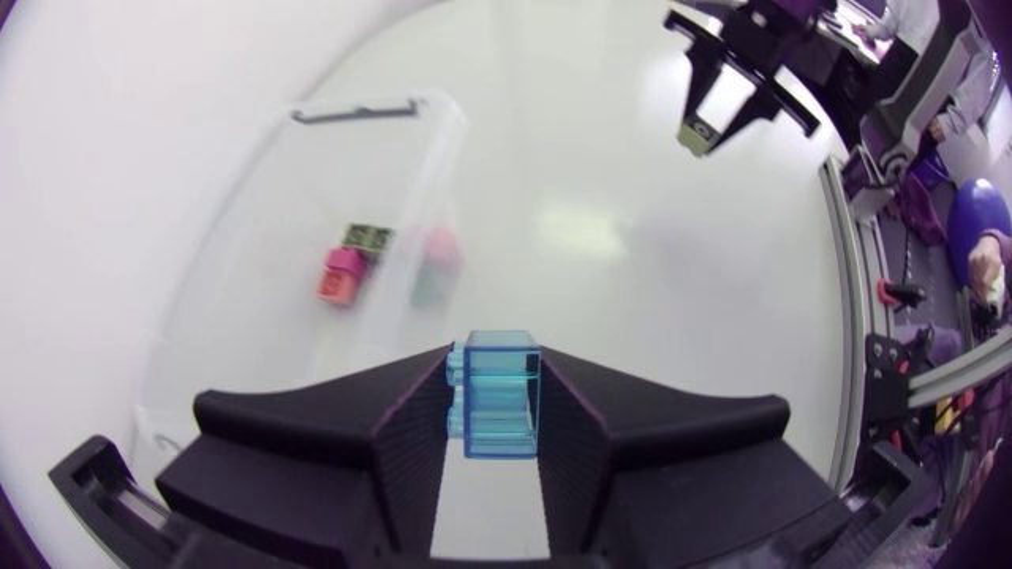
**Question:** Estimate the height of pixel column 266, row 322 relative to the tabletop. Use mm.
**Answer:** Its height is 0 millimeters.

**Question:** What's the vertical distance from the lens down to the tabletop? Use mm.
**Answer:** It's 317 millimeters up.

